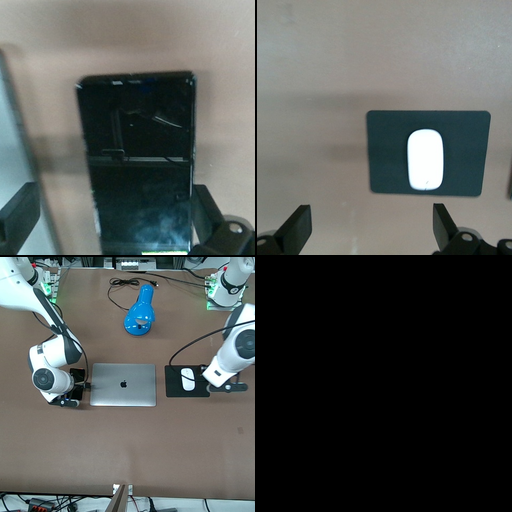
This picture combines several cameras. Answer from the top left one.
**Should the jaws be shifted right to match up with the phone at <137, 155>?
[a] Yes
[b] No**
[a] Yes

